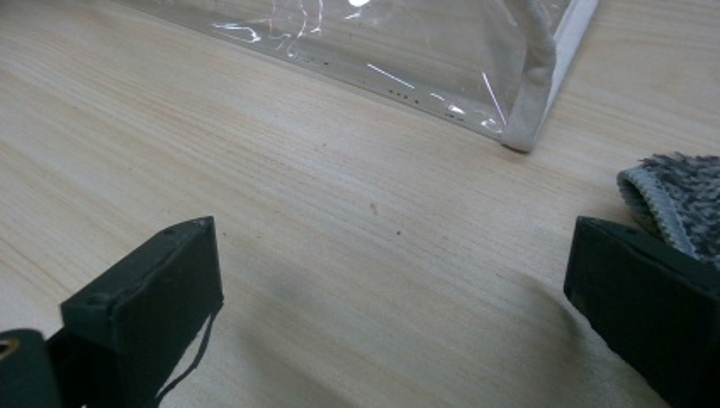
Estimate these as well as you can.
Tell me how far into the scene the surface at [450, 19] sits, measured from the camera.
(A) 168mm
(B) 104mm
(A)
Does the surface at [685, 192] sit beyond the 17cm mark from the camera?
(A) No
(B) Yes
(A)
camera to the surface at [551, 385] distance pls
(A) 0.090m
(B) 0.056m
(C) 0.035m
(A)
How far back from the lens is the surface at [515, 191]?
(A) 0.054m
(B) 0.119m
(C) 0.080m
(B)
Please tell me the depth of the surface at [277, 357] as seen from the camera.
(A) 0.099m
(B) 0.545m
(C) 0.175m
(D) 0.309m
(A)
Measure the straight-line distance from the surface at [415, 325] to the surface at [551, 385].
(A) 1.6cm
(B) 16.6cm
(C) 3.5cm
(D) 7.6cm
(C)
